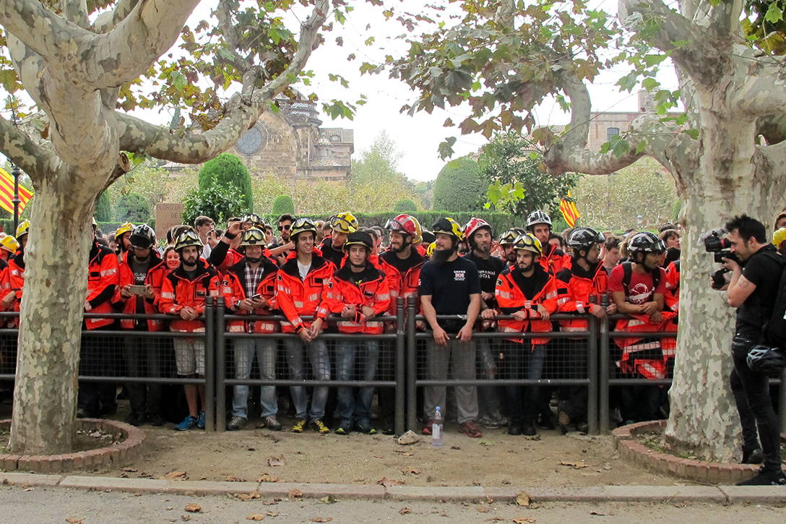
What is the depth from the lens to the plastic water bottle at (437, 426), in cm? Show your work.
Edges: (437, 406), (437, 446)
Physical span across the view: about 36.3 cm
Span in the image = 446 - 406 = 40 px
Focal length: about 760 px
Depth = focal length * physical span / span in the image = 760 * 36.3 / 40 = 689.7 cm
